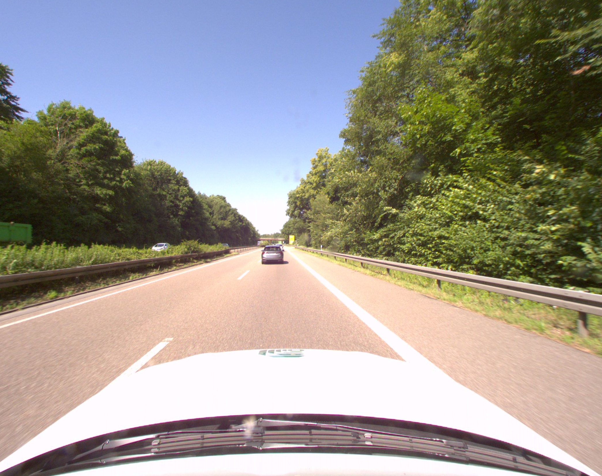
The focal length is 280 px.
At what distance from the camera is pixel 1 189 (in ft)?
71.9

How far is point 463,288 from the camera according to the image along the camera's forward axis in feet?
29.2

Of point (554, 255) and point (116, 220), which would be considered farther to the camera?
point (116, 220)

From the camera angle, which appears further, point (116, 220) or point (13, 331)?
point (116, 220)

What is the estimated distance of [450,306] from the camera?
6859 millimetres

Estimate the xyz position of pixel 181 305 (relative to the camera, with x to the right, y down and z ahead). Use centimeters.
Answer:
(-311, 172, 698)

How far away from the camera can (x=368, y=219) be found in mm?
19784

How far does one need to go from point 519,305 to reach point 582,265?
4.57 feet

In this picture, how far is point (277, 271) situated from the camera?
15335mm

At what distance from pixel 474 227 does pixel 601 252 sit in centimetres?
374

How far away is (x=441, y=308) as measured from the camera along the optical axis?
263 inches

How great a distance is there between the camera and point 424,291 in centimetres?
869

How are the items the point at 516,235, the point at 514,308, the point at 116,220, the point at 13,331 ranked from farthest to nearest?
the point at 116,220, the point at 516,235, the point at 514,308, the point at 13,331

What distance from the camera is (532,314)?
595cm

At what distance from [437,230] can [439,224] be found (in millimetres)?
272

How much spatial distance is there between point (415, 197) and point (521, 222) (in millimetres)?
5589

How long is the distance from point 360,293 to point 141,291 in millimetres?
7198

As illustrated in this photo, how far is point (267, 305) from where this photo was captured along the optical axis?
6.98 metres

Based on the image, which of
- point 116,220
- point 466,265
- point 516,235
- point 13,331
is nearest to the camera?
point 13,331

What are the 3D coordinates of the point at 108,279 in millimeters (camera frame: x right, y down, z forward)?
(-7970, 1684, 10911)

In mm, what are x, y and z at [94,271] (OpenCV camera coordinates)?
(-7815, 1258, 9914)

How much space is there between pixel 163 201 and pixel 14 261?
2481 inches
